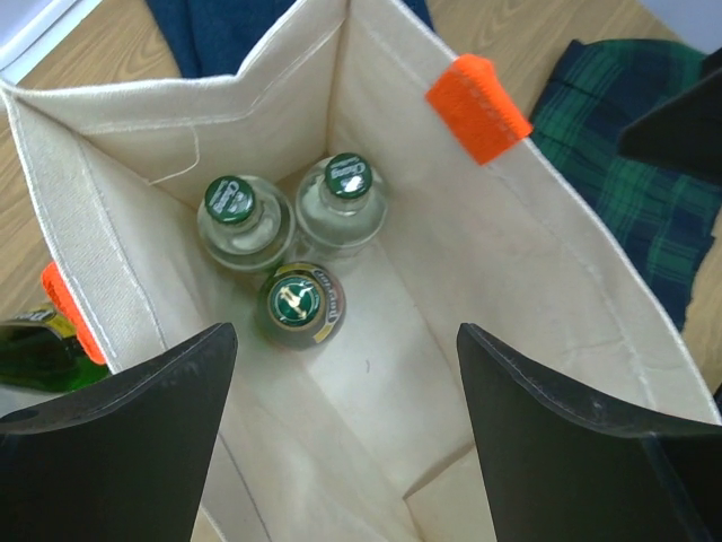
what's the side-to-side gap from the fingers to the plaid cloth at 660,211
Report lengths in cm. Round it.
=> Roughly 29 centimetres right.
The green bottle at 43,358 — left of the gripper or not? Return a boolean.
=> true
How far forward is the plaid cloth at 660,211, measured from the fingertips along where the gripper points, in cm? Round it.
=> 23 centimetres from the fingertips.
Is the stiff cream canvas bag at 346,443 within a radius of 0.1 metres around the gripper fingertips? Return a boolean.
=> false
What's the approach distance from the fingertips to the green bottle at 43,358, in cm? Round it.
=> 5 centimetres along the approach axis.
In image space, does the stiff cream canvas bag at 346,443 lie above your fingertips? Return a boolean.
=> False.
